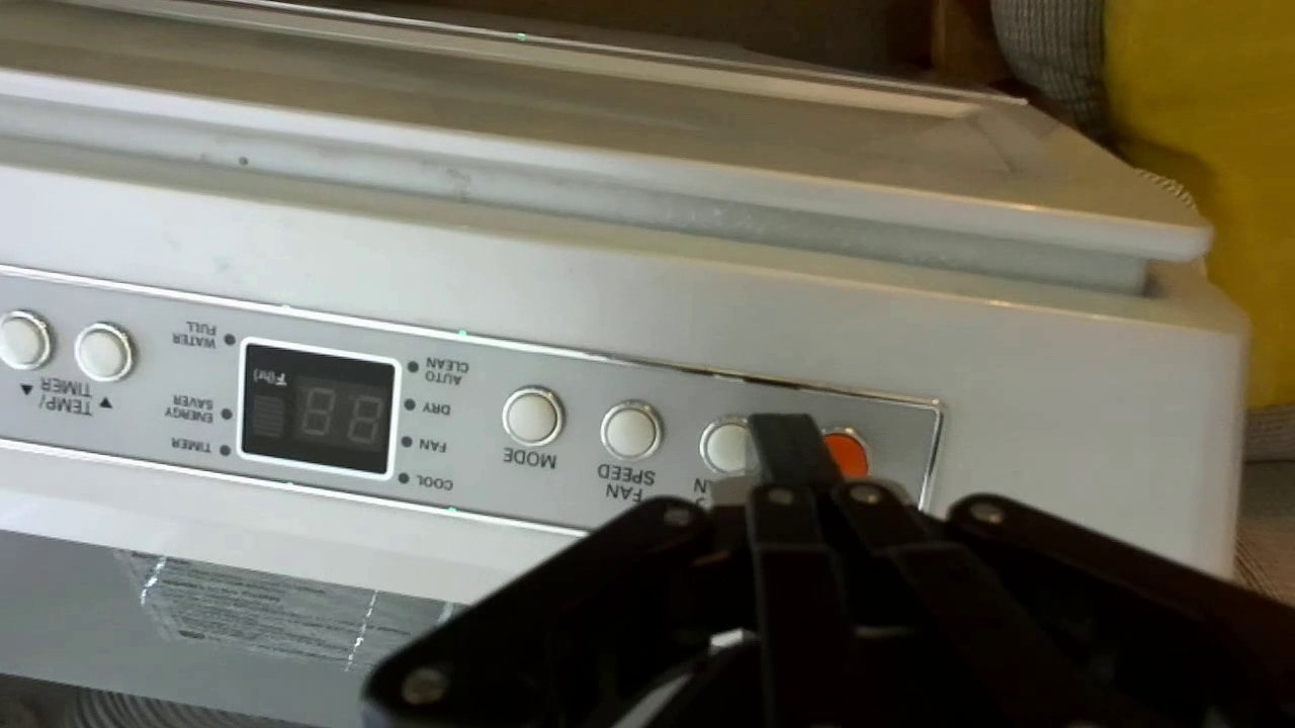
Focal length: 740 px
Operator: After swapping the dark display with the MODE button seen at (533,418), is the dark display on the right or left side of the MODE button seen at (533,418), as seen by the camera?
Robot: right
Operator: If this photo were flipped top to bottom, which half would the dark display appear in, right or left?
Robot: left
